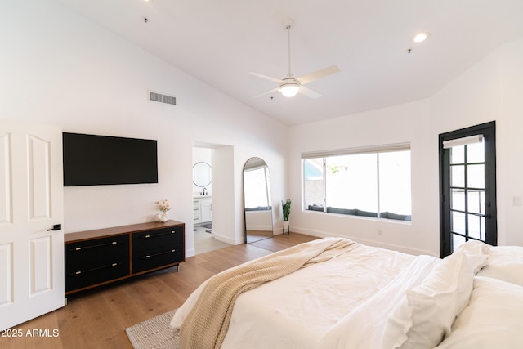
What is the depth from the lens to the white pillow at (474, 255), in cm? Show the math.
Opposite edges: (465, 242), (487, 265)
Real size parallel to the image plane ~ 24.8 cm
Size in pixels = sqrt((487 - 465)**2 + (265 - 242)**2) = 32 px
Focal length ~ 240 px
Distance from the camera = focal length * real size / size in pixels = 240 * 24.8 / 32 = 186.0 cm
